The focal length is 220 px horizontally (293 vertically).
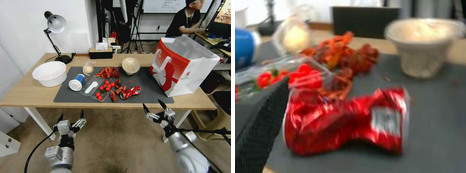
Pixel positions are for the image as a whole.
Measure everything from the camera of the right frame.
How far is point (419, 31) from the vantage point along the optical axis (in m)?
0.524

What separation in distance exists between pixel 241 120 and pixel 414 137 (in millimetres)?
228

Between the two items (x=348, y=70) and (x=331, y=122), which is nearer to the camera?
(x=331, y=122)

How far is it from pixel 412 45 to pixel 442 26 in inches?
7.15

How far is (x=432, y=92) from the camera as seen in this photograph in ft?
1.243

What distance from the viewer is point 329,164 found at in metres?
0.247

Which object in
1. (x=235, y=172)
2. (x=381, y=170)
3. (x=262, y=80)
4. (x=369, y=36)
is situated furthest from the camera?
(x=369, y=36)

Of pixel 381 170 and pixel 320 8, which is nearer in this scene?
pixel 381 170

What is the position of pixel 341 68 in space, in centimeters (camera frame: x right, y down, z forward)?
(-2.0, -3.1, 48.2)

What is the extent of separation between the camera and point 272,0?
2.926ft

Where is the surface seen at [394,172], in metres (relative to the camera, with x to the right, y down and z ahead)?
(0.047, 0.067, 0.230)

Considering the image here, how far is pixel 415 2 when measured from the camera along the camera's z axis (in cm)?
136.0

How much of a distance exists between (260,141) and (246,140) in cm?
1.1

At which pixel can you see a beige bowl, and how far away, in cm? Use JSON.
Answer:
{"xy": [424, 45], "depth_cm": 37.0}

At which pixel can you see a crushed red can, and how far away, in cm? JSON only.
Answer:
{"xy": [345, 123], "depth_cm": 24.4}

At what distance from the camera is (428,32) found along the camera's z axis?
0.519 m

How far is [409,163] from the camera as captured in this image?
23.9 cm

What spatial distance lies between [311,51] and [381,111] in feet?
1.039

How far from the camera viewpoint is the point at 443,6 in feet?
7.073
